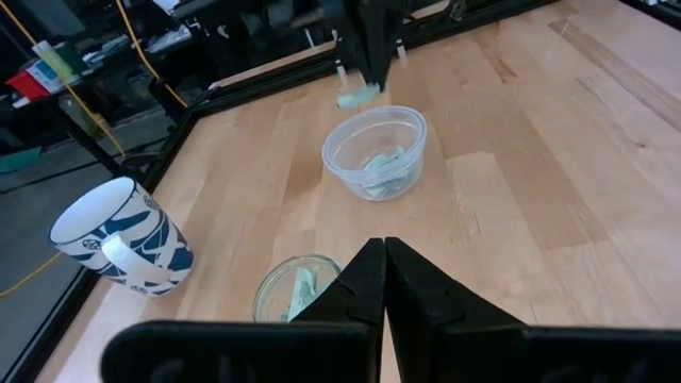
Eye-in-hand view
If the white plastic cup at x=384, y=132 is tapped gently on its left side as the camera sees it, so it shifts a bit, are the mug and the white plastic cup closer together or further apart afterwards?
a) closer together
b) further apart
b) further apart

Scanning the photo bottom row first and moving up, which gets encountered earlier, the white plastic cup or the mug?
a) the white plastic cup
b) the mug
b) the mug

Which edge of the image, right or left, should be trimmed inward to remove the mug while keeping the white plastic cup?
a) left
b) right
a) left

